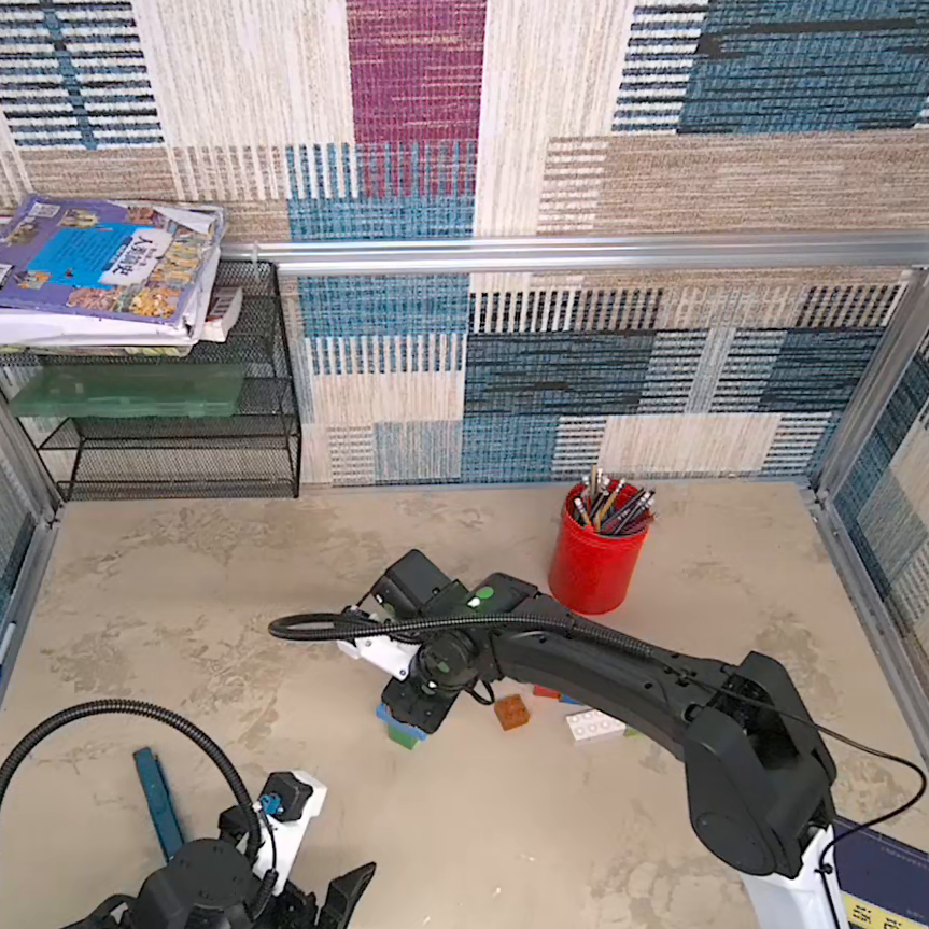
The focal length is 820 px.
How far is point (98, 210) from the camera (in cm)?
88.6
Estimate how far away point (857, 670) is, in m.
1.04
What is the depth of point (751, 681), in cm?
54.8
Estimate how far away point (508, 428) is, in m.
1.20
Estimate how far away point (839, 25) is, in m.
0.80
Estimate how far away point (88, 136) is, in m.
0.86
